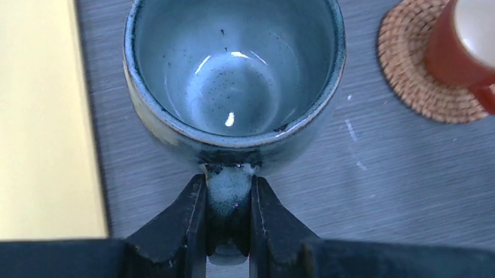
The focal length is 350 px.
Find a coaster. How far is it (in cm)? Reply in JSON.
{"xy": [408, 24], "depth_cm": 25.8}
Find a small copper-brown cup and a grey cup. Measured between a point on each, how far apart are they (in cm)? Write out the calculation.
Small copper-brown cup: pixel (468, 55), depth: about 19.5 cm
Grey cup: pixel (235, 44), depth: about 16.1 cm
Offset across the image: about 13.4 cm
Depth offset = 19.5 - 16.1 = 3.4 cm
Straight-line distance = sqrt(offset across the image^2 + depth offset^2) = sqrt(13.4^2 + 3.4^2) = 13.8 cm
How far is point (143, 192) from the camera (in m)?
0.244
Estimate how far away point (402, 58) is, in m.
0.253
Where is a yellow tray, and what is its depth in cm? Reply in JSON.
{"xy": [23, 172], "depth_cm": 24.4}
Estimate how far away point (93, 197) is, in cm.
24.1
